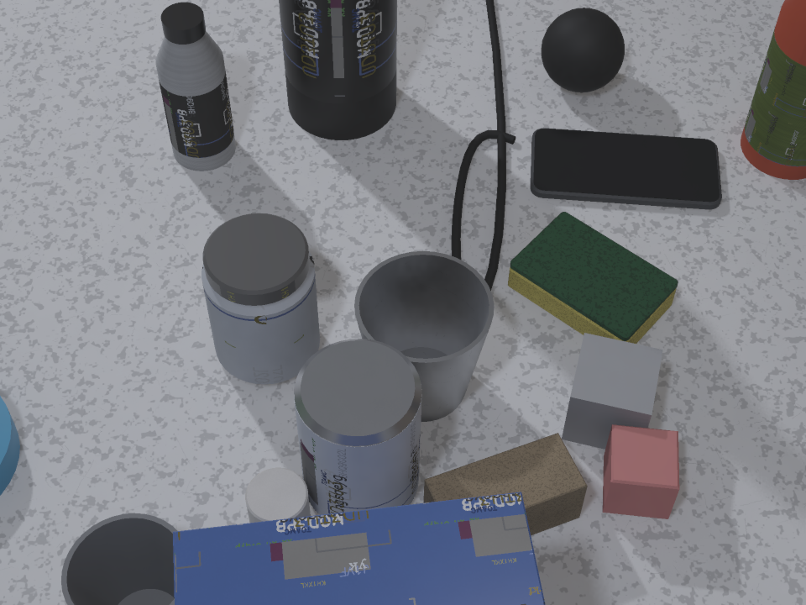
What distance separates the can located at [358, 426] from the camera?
71.2 cm.
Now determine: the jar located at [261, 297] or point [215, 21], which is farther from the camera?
Point [215, 21].
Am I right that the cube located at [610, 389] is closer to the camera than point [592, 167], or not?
Yes.
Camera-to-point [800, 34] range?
88.0 cm.
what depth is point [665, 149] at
98.5 cm.
